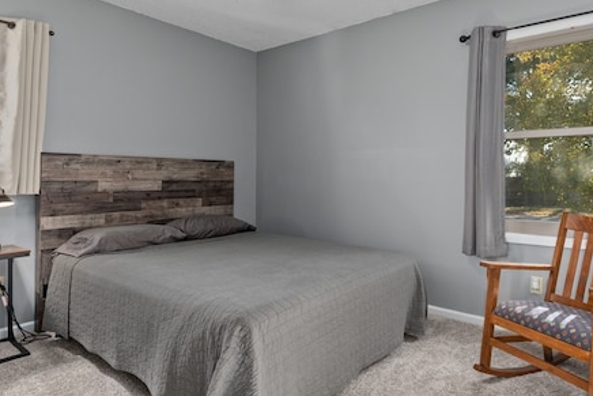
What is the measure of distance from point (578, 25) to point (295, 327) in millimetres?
2500

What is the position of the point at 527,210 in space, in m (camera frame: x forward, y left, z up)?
(2.88, -1.63, -0.09)

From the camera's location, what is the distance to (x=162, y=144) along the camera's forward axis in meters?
3.78

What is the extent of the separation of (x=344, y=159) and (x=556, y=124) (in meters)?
1.72

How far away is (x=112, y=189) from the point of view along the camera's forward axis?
11.3 ft

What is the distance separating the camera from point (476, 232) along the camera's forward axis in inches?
112

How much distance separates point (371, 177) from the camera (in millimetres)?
3598

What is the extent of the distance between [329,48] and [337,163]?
107 cm

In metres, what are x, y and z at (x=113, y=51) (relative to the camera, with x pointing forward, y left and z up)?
(3.43, 1.42, 1.16)

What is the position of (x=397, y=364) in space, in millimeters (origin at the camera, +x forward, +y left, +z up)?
(2454, -590, -953)

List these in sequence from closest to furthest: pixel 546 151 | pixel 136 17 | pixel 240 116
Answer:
pixel 546 151
pixel 136 17
pixel 240 116

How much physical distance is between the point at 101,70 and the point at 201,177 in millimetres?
1209

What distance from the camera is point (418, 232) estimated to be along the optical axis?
3.31 metres

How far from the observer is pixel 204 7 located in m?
3.41

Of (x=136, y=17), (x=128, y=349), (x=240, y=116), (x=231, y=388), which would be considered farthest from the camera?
(x=240, y=116)

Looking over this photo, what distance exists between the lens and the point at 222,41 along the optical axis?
165 inches

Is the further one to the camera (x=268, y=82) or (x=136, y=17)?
(x=268, y=82)

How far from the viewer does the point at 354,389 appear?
7.20 ft

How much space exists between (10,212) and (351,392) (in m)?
2.50

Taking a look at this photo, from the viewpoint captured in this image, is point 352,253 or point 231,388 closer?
point 231,388

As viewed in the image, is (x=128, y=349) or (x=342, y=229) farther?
(x=342, y=229)

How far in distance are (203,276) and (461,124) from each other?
2070 millimetres

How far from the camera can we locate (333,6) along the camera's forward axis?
129 inches
